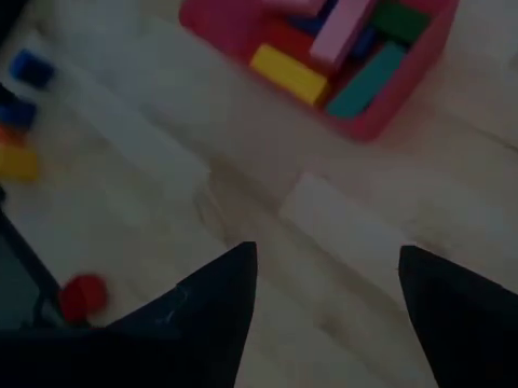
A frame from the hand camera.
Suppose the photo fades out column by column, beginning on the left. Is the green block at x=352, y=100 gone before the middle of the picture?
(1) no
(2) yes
(1)
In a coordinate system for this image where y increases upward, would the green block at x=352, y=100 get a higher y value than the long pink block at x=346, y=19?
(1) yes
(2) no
(2)
